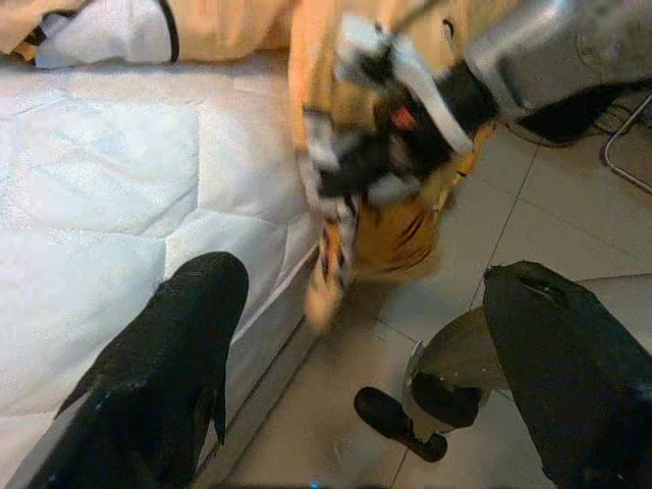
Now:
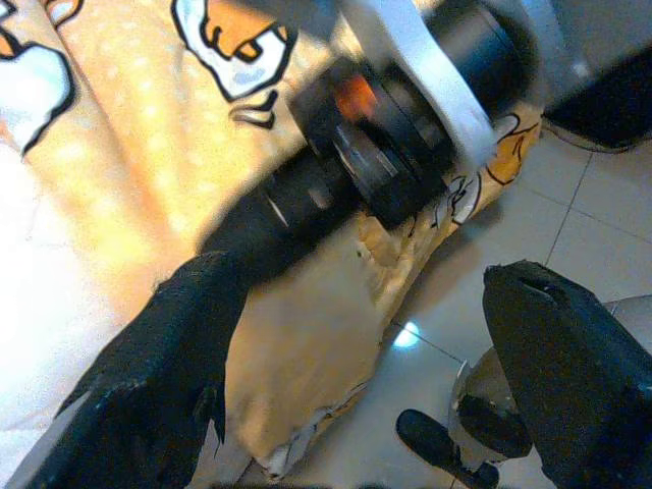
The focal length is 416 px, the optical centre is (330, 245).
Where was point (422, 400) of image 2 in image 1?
[378, 378]
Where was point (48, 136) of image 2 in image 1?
moved
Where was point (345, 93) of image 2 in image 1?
moved
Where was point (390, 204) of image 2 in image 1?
moved
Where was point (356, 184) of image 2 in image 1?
moved
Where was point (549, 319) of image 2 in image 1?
on the gripper
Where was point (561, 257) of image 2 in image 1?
[508, 244]
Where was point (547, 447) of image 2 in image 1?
on the gripper
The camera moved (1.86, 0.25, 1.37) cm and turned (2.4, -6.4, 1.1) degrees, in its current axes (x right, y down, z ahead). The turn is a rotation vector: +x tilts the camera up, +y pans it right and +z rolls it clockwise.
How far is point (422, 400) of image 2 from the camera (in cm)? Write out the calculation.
Match in image 1: (378, 378)
Lens distortion: small
Corrected for the turn = (378, 378) rotated by (-2.4, 6.4, -1.1) degrees = (430, 399)
Shift in x = 430 - 422 = 8 px, too small to triangulate
Depth ≈ 78.2 cm
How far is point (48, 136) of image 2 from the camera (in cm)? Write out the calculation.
Match in image 1: it moved, so can't triangulate
Depth ≈ 25.4 cm
